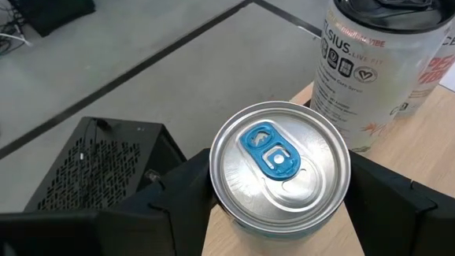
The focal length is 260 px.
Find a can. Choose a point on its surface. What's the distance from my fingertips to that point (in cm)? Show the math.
Where the fingertips would meet: pixel (277, 161), depth ≈ 11.0 cm
Can: pixel (391, 10), depth ≈ 11.2 cm
Forward = object depth − fingertip depth = 11.2 − 11.0 = 0.2 cm
Right of the fingertips ≈ 5.1 cm
Down from the fingertips ≈ -6.6 cm
Straight-line distance = √(forward² + right² + down²) = √(0.2² + 5.1² + (-6.6)²) = 8.3 cm
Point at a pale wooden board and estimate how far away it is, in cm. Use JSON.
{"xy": [438, 146], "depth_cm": 24.1}
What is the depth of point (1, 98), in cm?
159.6
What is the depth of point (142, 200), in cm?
6.4
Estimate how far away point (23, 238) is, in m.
0.036
